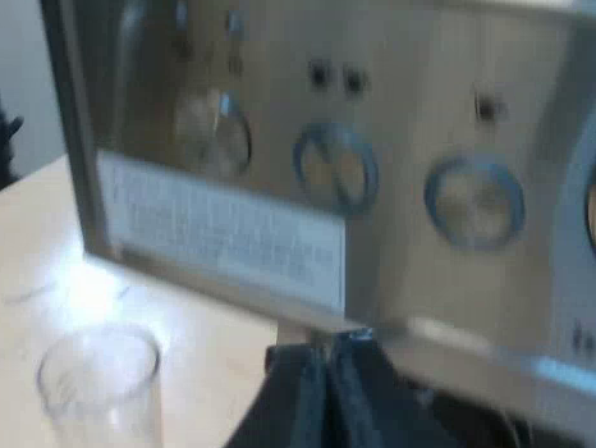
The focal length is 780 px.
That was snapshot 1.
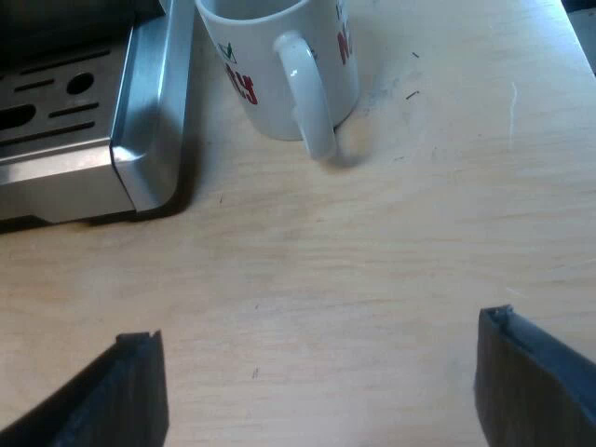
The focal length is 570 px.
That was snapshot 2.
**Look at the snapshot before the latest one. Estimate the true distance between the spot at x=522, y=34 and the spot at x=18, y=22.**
147.5cm

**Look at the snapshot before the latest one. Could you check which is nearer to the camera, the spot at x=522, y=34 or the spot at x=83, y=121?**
The spot at x=522, y=34

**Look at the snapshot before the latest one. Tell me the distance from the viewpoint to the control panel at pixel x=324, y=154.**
16.4cm

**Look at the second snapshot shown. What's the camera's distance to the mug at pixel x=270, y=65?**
32.1cm

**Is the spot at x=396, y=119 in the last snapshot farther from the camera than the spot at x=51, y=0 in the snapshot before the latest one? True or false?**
True

